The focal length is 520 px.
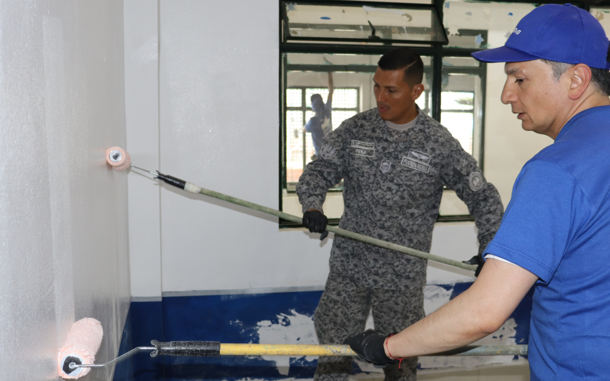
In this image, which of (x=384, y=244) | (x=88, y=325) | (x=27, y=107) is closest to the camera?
(x=27, y=107)

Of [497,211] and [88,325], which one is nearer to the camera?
[88,325]

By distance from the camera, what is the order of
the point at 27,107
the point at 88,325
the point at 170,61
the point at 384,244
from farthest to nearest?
the point at 170,61 > the point at 384,244 > the point at 88,325 > the point at 27,107

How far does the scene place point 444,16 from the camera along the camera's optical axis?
2960mm

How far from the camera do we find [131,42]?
2415mm

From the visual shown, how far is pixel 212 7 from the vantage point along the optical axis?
258cm

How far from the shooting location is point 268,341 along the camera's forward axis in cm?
284

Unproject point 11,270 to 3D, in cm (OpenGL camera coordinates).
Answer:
(-43, -12, -77)

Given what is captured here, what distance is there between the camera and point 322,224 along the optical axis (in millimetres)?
2148

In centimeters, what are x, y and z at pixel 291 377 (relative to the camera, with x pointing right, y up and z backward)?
(-7, -104, -289)

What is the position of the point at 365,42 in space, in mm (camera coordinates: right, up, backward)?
(333, 814, -2837)

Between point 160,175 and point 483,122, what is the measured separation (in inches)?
103

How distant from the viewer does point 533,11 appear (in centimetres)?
111

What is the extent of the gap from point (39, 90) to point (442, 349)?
91cm

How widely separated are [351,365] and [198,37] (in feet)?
6.08

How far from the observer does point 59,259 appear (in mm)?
1079

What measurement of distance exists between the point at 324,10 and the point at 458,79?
3.54ft

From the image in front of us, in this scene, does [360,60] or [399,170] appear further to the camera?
[360,60]

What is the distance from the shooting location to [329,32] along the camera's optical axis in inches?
111

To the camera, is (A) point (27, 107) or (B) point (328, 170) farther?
(B) point (328, 170)

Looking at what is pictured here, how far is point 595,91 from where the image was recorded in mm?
1050

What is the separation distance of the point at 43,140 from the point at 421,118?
67.3 inches

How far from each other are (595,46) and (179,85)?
1998mm
